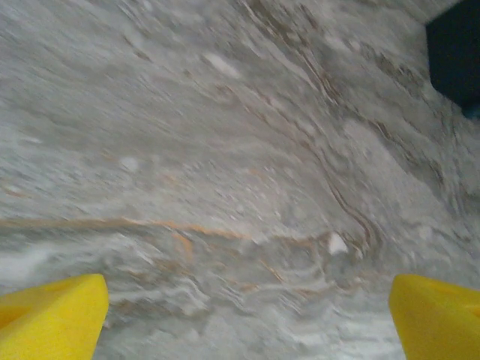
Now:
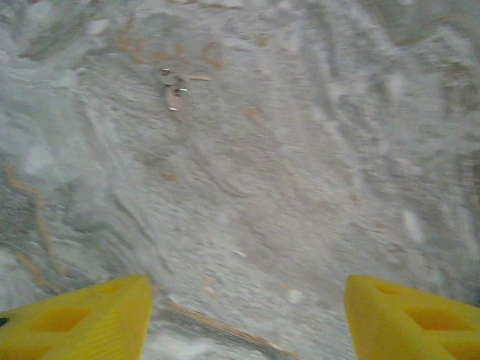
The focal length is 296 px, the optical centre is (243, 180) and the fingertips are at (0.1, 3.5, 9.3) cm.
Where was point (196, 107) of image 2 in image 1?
out of view
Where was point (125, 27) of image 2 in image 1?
out of view
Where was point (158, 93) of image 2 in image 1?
out of view
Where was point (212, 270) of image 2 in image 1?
[4, 168]
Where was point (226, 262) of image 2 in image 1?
[19, 154]
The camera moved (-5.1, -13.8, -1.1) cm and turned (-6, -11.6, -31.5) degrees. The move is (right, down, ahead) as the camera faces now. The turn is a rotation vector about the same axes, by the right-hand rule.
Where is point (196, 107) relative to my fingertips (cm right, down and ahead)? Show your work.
Match in image 1: out of view, so can't triangulate
Depth by eye ≈ 17.2 cm
Right of the camera = (x - centre x) · depth / focal length = (196 - 243) · 17.2 / 296 = -2.7 cm
Down from the camera = (y - centre y) · depth / focal length = (107 - 180) · 17.2 / 296 = -4.2 cm
Offset = (right, down, depth) - fingertips = (-2.7, -4.2, 17.2) - (0.1, 3.5, 9.3) = (-2.8, -7.7, 7.9) cm
Is that point where the fingertips would close? no
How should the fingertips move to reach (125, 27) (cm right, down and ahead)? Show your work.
Match in image 1: out of view, so can't triangulate
Depth by eye ≈ 15.6 cm
Right of the camera ≈ -6.3 cm
Down from the camera ≈ -8.2 cm
Offset = (right, down, depth) - fingertips = (-6.3, -8.2, 15.6) - (0.1, 3.5, 9.3) = (-6.4, -11.7, 6.3) cm
Is that point where the fingertips would close? no
